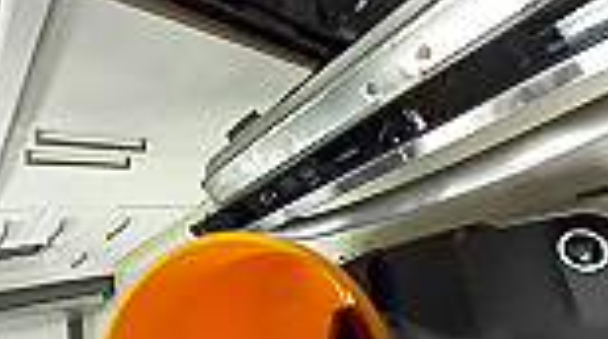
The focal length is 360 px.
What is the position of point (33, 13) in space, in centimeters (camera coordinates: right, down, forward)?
(-34.2, -19.8, 45.1)

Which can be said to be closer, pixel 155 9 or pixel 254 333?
pixel 254 333

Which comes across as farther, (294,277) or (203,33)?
(203,33)

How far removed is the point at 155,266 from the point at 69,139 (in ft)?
2.67

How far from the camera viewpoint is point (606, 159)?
66.7 cm

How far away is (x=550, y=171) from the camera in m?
0.73

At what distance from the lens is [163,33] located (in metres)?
0.58

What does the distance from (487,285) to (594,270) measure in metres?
0.14

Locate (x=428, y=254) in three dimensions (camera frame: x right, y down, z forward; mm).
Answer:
(237, 162, 679)

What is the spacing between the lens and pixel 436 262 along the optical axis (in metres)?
0.66

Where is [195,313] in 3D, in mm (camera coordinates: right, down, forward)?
(-44, 58, 145)

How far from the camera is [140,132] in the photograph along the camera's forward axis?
0.85 metres

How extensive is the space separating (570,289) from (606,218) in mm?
106

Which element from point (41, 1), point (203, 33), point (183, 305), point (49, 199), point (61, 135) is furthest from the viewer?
point (49, 199)

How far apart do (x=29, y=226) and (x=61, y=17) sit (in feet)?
3.59

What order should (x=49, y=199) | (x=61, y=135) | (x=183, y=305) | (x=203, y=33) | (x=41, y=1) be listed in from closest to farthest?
(x=183, y=305) < (x=41, y=1) < (x=203, y=33) < (x=61, y=135) < (x=49, y=199)

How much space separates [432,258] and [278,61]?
1.601 ft

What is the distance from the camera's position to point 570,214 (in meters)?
0.49

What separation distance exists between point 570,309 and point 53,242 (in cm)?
180.0

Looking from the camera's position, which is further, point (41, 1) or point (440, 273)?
point (440, 273)

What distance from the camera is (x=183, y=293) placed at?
0.14 meters

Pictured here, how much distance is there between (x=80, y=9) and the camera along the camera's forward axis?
50.2cm

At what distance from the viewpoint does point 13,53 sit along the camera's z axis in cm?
50.3
